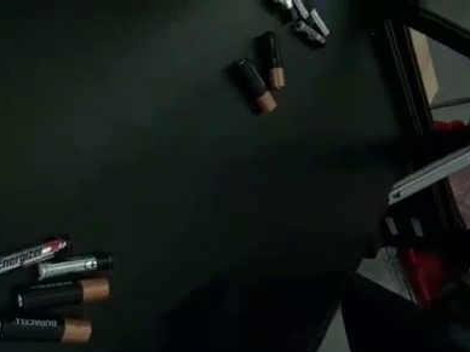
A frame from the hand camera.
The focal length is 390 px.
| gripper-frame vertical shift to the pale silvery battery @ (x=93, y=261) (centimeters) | down: 5 |
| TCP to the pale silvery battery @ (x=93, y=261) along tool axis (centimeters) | 12 |
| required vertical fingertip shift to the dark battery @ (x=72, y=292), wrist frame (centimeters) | down: 6 |
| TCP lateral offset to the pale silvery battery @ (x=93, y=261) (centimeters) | left: 11 |
